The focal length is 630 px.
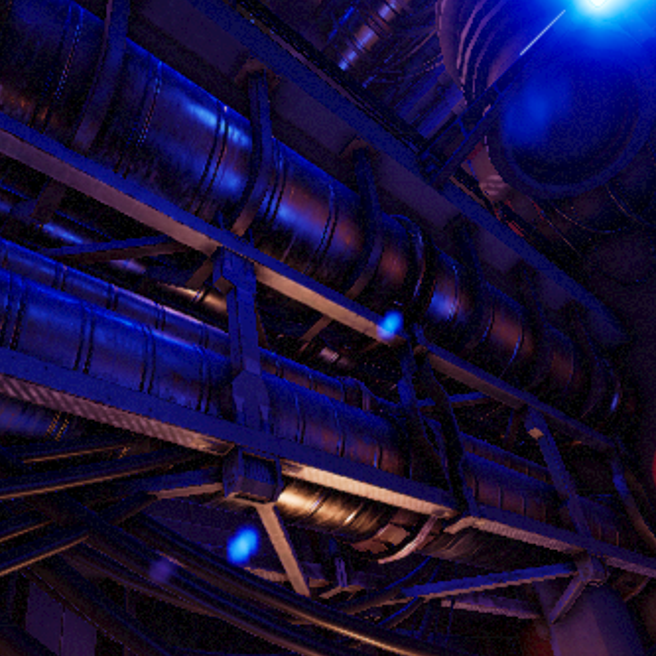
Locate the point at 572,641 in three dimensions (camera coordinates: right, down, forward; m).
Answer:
(3.60, 4.62, 8.69)

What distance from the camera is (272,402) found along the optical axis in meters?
5.44

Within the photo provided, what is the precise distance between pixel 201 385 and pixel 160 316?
1549 mm

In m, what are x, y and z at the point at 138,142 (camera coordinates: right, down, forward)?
(-1.64, -1.55, 5.75)

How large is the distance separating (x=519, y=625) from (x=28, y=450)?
39.9 feet

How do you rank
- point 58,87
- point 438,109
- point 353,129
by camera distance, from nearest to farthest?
point 58,87 → point 353,129 → point 438,109

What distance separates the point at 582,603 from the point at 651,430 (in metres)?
3.53

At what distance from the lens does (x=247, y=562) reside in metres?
6.24

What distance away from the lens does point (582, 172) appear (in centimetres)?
1110

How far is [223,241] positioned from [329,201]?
1.55m

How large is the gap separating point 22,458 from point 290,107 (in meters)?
5.04

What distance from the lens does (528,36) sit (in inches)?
436

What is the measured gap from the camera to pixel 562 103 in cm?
1061

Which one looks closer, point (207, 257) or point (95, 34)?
point (95, 34)

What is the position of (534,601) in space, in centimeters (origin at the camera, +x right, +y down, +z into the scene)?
(330, 439, 952)

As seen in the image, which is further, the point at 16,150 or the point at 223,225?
the point at 223,225

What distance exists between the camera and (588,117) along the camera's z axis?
1071cm

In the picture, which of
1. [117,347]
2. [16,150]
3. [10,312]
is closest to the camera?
[10,312]

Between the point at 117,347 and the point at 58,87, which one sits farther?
the point at 58,87

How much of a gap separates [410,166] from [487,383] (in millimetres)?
2953

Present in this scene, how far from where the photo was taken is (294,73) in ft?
24.5

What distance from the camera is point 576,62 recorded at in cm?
995

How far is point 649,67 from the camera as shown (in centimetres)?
1009
